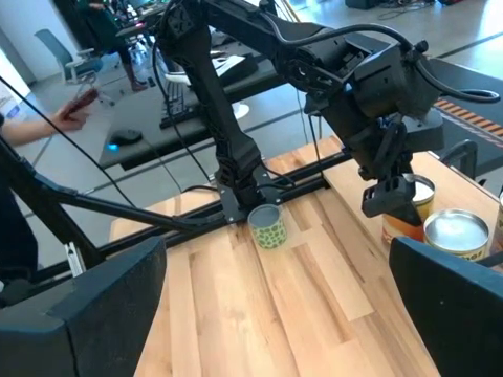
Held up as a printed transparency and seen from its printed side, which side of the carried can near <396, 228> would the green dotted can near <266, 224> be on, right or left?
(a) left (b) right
a
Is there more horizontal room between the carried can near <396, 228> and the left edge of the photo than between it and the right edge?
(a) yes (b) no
a
